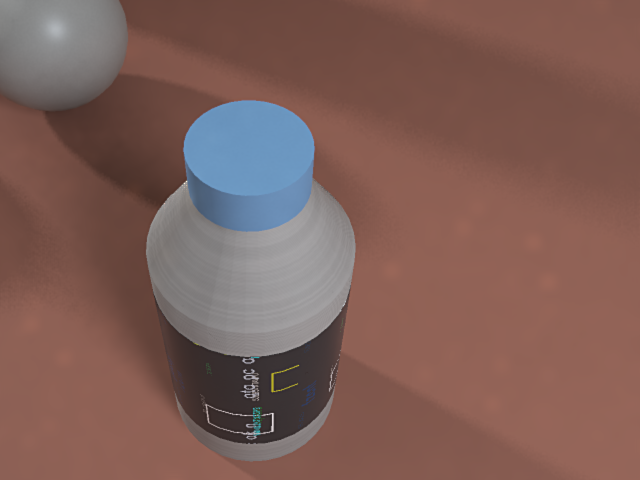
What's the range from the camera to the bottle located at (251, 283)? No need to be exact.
0.19 m.

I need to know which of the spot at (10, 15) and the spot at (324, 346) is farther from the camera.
The spot at (10, 15).

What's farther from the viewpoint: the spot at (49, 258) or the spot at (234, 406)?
The spot at (49, 258).

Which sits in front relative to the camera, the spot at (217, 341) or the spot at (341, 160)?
The spot at (217, 341).

